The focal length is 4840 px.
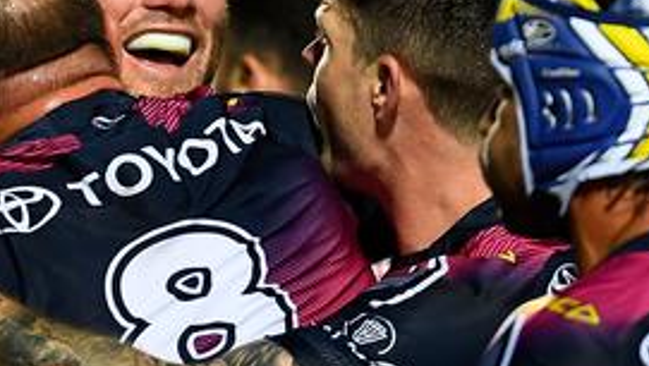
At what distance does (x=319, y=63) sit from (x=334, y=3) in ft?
0.43

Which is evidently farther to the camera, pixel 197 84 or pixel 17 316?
pixel 197 84

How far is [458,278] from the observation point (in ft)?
30.0

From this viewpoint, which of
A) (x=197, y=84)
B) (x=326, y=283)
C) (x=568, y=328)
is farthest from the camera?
(x=197, y=84)

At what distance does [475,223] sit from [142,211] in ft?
2.80

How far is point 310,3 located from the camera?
13941 millimetres

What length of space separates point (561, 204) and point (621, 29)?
359mm

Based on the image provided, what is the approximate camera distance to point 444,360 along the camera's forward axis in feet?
28.8

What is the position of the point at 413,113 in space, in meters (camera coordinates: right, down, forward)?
(0.18, -0.14, 9.82)

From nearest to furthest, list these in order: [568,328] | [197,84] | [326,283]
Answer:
[568,328], [326,283], [197,84]

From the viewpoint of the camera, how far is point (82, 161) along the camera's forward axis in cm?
920

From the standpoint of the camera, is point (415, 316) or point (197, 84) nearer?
point (415, 316)

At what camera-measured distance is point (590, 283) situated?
8.04 meters

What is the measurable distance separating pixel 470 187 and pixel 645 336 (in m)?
1.97

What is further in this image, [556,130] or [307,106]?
[307,106]

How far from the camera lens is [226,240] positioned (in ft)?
30.1

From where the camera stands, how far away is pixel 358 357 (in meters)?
8.69

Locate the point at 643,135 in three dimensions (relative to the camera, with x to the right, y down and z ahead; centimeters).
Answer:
(53, -8, 801)

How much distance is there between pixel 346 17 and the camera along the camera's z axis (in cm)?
1008

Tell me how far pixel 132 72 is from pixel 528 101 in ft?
11.2

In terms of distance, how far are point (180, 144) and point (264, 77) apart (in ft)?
15.0

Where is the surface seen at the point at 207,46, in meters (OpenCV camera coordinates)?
(-0.29, -0.33, 11.77)

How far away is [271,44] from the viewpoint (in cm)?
1408
